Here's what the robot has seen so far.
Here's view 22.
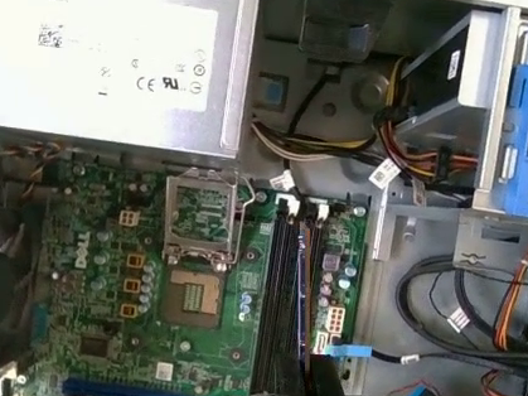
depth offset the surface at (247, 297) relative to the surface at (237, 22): 14 cm
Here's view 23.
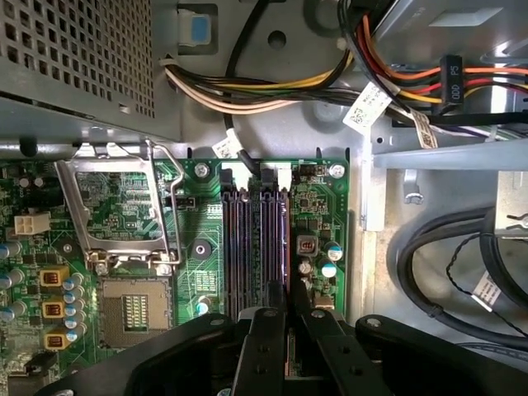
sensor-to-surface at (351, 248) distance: 19 cm
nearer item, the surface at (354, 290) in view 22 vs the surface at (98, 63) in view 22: the surface at (98, 63) in view 22
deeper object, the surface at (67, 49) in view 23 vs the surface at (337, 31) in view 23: the surface at (337, 31) in view 23
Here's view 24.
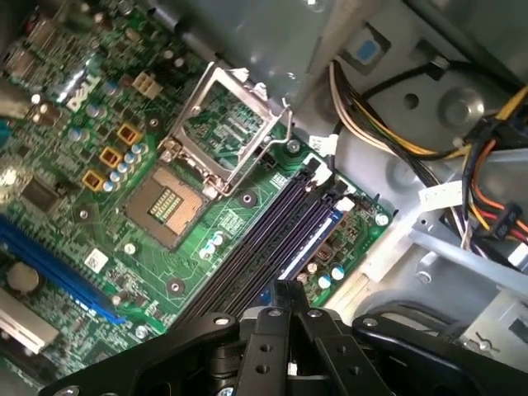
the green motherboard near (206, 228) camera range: 21 cm
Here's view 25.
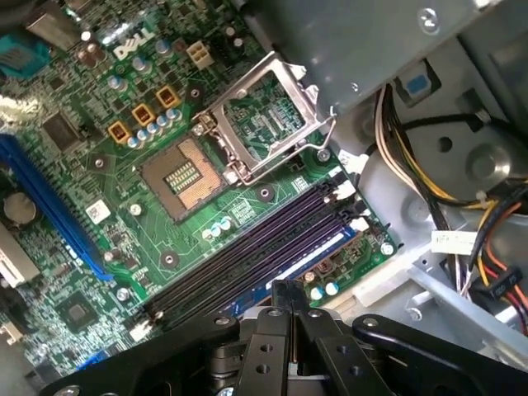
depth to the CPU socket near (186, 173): 20 cm
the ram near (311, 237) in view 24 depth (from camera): 20 cm
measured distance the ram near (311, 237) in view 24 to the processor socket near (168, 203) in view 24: 9 cm
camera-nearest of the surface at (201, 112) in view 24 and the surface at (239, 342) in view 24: the surface at (239, 342) in view 24
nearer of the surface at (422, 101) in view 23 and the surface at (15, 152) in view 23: the surface at (422, 101) in view 23
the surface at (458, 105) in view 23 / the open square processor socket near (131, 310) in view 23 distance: 20 cm
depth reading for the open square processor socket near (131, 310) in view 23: 18 cm
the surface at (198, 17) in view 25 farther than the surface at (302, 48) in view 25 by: 3 cm
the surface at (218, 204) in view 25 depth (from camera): 21 cm
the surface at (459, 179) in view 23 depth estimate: 18 cm
